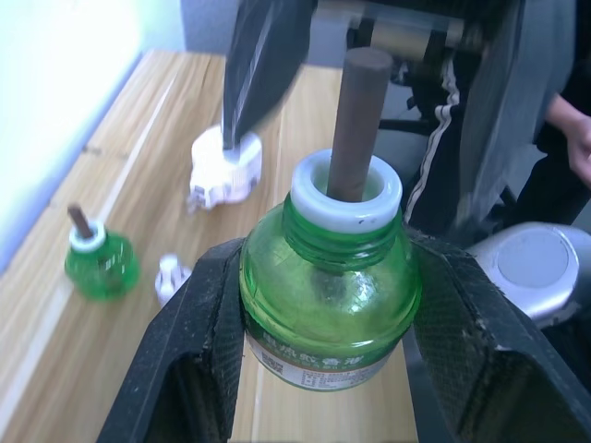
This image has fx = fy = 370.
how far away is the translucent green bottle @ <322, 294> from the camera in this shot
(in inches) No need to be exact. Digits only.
3
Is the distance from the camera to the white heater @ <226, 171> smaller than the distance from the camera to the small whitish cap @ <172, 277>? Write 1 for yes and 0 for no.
0
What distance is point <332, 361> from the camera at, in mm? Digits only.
74
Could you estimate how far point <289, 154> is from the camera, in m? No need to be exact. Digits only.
0.37
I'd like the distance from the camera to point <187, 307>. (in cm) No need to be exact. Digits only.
7
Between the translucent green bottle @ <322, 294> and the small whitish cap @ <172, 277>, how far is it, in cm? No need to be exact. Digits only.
21
